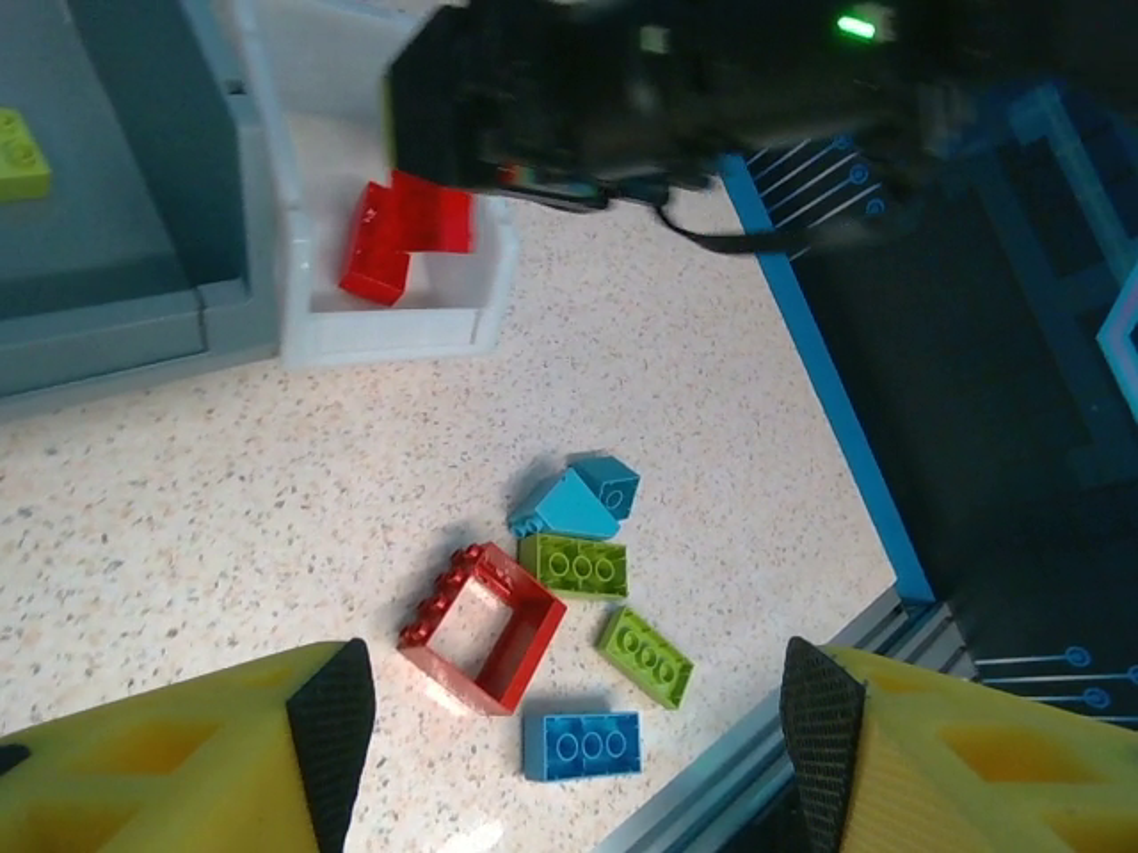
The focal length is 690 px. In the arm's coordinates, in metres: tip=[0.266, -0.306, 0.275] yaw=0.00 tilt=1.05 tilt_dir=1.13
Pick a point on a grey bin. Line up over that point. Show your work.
Grey bin: pixel (136, 274)
Where the gripper would land: (203, 717)
Offset right in the image ≈ -0.072 m
Offset up in the image ≈ 0.190 m
Image right, in the arm's axes = (cos(yaw), sin(yaw)) = (cos(0.00), sin(0.00)) = (1.000, 0.000)
Image up, in the arm's axes = (-sin(yaw), cos(yaw)) = (0.000, 1.000)
Move = offset right × image right + offset up × image up = -0.072 × (1.000, 0.000) + 0.190 × (0.000, 1.000) = (-0.072, 0.190) m
New position = tip + move = (0.266, -0.306) + (-0.072, 0.190) = (0.194, -0.116) m
Length of the move = √((-0.072)² + 0.190²) = 0.203 m
Lined up before moving (within 0.02 m)? 0.203 ≥ 0.02, so no
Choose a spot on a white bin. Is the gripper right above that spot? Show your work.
White bin: pixel (317, 57)
Where the gripper would land: (203, 717)
Offset right in the image ≈ -0.025 m (measured parallel to the ground, though from here the point appears right of the landing spot)
Offset up in the image ≈ 0.323 m
Image right, in the arm's axes = (cos(yaw), sin(yaw)) = (cos(0.00), sin(0.00)) = (1.000, 0.000)
Image up, in the arm's axes = (-sin(yaw), cos(yaw)) = (0.000, 1.000)
Move = offset right × image right + offset up × image up = -0.025 × (1.000, 0.000) + 0.323 × (0.000, 1.000) = (-0.025, 0.323) m
New position = tip + move = (0.266, -0.306) + (-0.025, 0.323) = (0.241, 0.017) m
Length of the move = √((-0.025)² + 0.323²) = 0.324 m
Lined up (within 0.02 m)? 0.324 ≥ 0.02, so no
